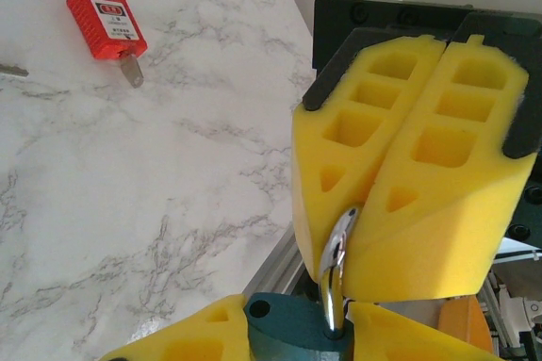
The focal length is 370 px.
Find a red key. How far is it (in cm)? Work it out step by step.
Location: (106, 22)
Edges: (87, 46), (136, 22)
Span in pixels = sqrt((136 - 87)^2 + (46 - 22)^2) = 55 px
True span ≈ 4.3 cm
Distance from the camera = focal length * true span / span in pixels = 370 * 4.3 / 55 = 28.9 cm
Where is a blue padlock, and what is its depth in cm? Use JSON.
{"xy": [287, 346], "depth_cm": 7.7}
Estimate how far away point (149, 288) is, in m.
0.266
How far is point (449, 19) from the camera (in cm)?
10.5
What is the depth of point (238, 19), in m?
0.449
